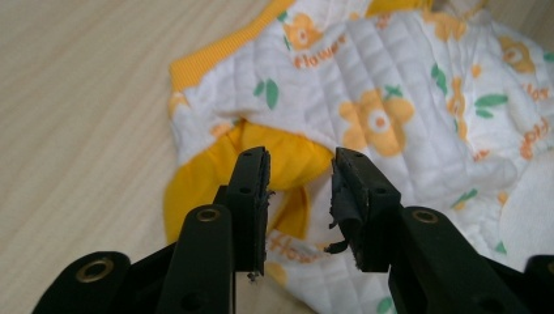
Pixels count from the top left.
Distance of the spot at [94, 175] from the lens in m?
0.148 meters
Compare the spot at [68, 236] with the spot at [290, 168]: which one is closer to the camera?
the spot at [290, 168]
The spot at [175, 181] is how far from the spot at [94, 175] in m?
0.055 meters
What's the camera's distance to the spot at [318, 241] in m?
0.116 meters
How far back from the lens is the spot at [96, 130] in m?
0.157 meters
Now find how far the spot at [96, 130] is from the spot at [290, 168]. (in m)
0.120 meters
